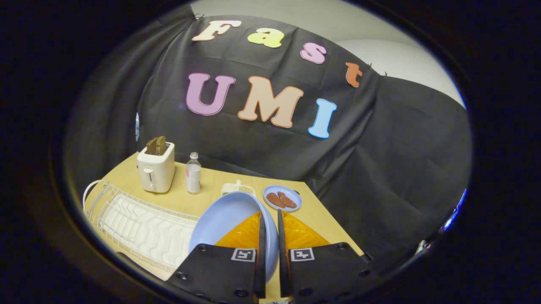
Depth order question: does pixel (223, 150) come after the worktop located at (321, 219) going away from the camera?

Yes

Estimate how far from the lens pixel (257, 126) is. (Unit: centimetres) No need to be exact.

That's 80 cm.

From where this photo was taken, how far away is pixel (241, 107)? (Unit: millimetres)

Roughly 742 mm from the viewpoint.

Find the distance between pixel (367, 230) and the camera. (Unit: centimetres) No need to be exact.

The camera is 68 cm from pixel (367, 230).

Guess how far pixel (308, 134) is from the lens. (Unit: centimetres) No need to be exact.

Somewhere near 87 cm.

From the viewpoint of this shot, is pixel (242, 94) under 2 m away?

Yes

